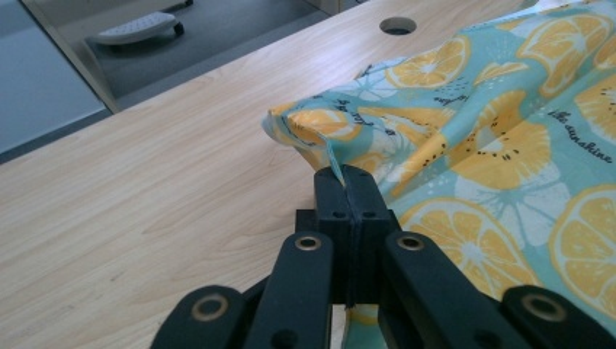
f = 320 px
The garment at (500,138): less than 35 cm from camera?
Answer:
yes
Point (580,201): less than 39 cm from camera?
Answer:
yes
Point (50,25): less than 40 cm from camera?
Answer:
no
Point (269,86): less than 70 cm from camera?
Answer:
yes
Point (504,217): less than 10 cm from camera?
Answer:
no
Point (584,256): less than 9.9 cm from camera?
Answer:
no
